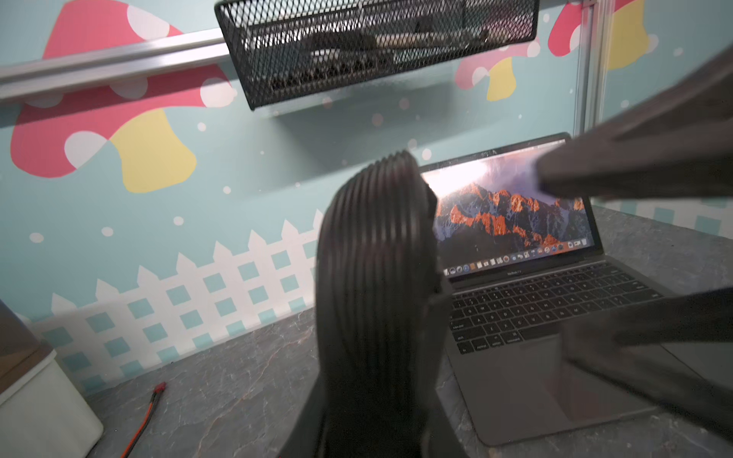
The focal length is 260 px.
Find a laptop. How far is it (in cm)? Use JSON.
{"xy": [530, 272], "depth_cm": 43.1}
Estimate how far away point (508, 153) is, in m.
0.453
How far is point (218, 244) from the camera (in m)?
0.448
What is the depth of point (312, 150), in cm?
45.6
